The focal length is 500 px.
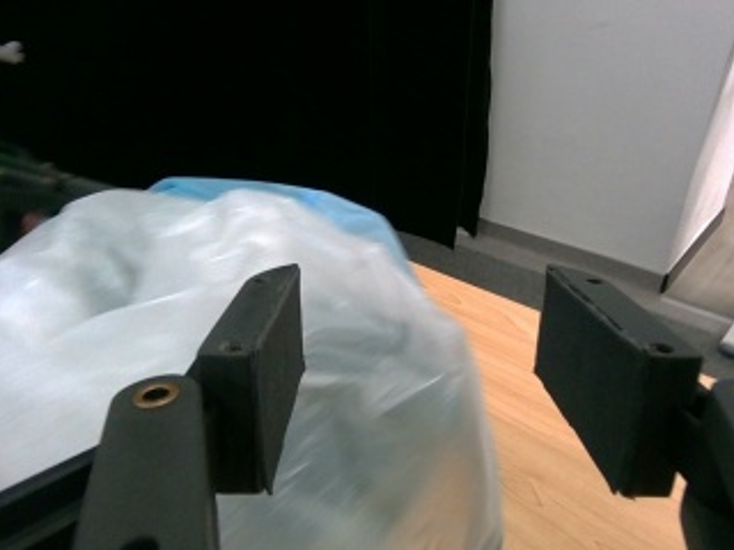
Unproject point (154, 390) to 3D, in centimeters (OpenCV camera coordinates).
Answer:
(-2.8, 1.5, 6.7)

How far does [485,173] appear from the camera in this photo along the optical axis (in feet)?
6.424

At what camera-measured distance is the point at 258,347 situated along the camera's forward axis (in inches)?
2.84

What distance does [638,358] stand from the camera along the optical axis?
7.1 cm

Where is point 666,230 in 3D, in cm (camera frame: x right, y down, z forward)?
(97.8, -14.6, 160.0)

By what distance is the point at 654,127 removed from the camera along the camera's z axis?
1.502 metres

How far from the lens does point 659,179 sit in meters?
1.551

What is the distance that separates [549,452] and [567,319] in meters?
0.323

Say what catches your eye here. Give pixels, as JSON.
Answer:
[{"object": "bag", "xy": [125, 321]}]

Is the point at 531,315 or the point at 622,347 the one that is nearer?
the point at 622,347

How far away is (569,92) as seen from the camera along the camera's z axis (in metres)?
1.623

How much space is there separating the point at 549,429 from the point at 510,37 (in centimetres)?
162.7

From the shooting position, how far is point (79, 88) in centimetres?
105.6

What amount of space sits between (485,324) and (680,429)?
45.6 centimetres

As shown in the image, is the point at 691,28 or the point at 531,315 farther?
the point at 691,28

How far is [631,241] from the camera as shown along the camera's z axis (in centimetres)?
168.8

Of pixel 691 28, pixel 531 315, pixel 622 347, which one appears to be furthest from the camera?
pixel 691 28

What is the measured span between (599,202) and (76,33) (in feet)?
5.163
